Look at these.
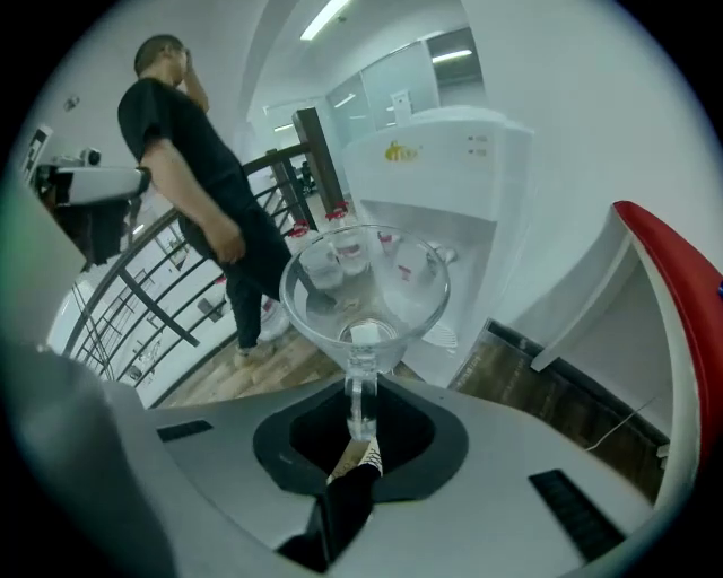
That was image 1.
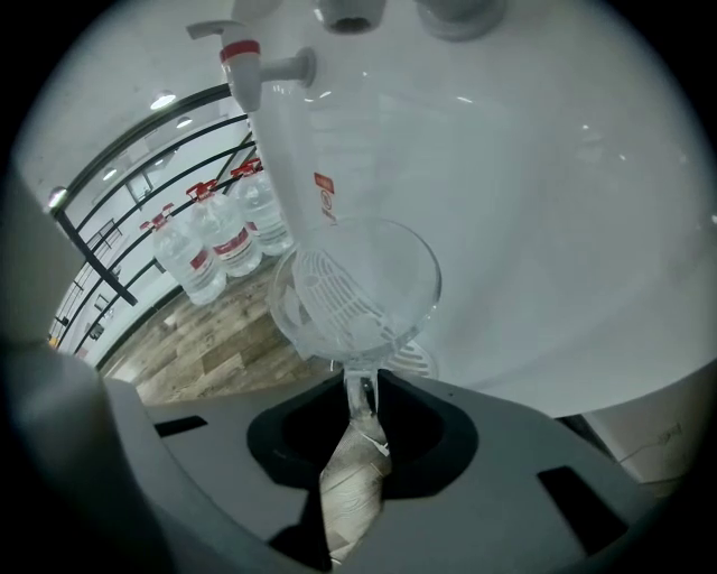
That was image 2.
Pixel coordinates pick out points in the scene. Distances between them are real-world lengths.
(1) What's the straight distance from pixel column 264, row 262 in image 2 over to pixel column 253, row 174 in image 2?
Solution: 19.5 inches
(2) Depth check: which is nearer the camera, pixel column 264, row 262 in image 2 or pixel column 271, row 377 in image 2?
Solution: pixel column 271, row 377 in image 2
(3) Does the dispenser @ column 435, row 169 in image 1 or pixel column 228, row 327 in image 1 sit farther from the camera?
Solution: pixel column 228, row 327 in image 1
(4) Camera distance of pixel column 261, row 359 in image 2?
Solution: 22.7 inches
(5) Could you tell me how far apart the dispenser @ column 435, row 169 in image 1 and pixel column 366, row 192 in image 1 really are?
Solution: 5.6 inches
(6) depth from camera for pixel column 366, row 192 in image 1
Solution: 10.8 inches
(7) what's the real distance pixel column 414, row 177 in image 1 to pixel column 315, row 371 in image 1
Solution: 37.0 inches
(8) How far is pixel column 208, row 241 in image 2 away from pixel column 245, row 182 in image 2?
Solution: 13.9 inches
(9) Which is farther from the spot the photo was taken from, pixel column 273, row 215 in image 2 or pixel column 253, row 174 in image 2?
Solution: pixel column 273, row 215 in image 2
